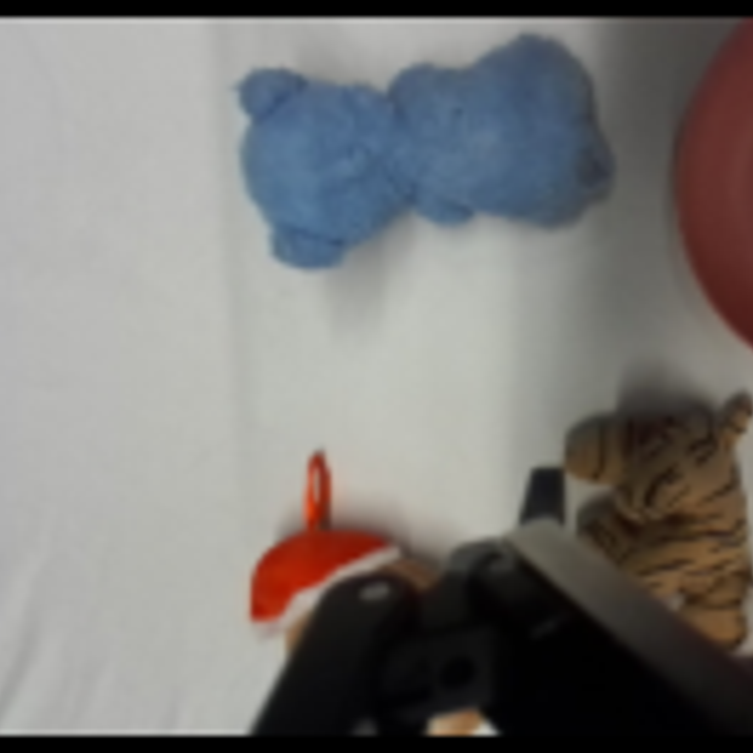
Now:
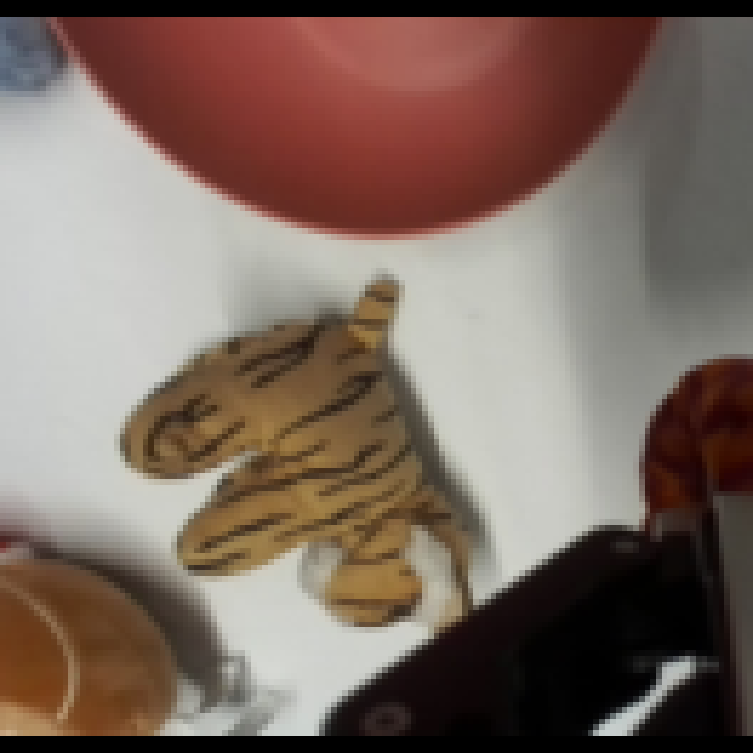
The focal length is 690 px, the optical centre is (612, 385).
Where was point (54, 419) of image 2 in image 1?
[453, 451]
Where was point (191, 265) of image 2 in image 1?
[609, 360]
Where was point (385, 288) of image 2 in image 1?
[751, 404]
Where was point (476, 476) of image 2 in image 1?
out of view
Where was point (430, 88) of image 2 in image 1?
out of view
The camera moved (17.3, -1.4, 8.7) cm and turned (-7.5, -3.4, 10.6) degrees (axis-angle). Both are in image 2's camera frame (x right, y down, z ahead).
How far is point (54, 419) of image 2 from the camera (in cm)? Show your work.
In image 1: (453, 451)
Lens distortion: small
Corrected for the turn = (453, 451) rotated by (7.5, 3.4, -10.6) degrees = (503, 385)
Parallax in x = 503 - 54 = 449 px
Pixels from centre = 503 - 612 = -109 px
Depth = (focal length * move right - pixels from centre * move ahead) / parallax = (690 * 17.3 - (-109) * 8.7) / 449 = (11937 - (-948.3)) / 449 = 12885.3 / 449 = 28.7 cm
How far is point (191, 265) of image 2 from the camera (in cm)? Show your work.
In image 1: (609, 360)
Lens distortion: small
Corrected for the turn = (609, 360) rotated by (7.5, 3.4, -10.6) degrees = (637, 266)
Parallax in x = 637 - 191 = 446 px
Pixels from centre = 637 - 612 = 25 px
Depth = (focal length * move right - pixels from centre * move ahead) / parallax = (690 * 17.3 - 25 * 8.7) / 446 = (11937 - 217.5) / 446 = 11719.5 / 446 = 26.3 cm
